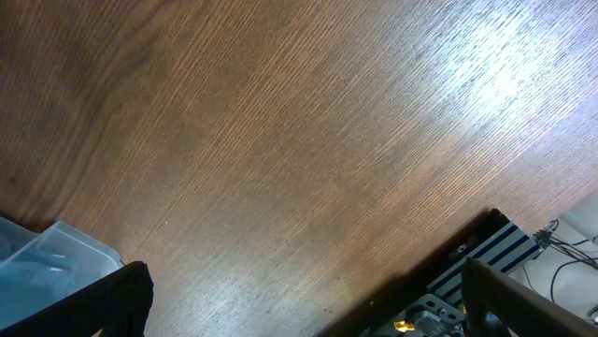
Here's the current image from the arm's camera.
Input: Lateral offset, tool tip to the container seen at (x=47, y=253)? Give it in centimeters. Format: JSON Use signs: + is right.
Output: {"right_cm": -23.1}
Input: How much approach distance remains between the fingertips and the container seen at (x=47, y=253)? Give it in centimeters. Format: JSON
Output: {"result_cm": 14.6}
